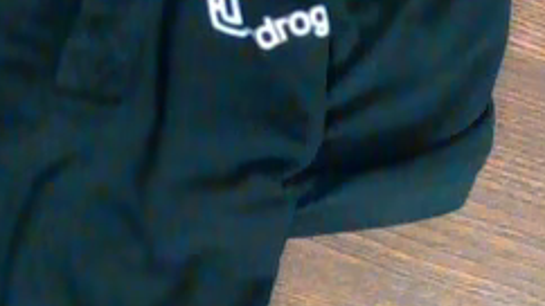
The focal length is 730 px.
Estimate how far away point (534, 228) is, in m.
0.311
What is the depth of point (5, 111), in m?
0.289
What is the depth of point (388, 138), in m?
0.294
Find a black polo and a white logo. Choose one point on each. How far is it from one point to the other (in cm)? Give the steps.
Black polo: pixel (77, 55), depth ≈ 28.2 cm
White logo: pixel (307, 23), depth ≈ 28.3 cm
Gap in the image plane ≈ 9.0 cm
Depth gap = 28.3 − 28.2 = 0.1 cm
Straight-line distance = √(gap in the image plane² + depth gap²) = √(9.0² + 0.1²) = 9.0 cm
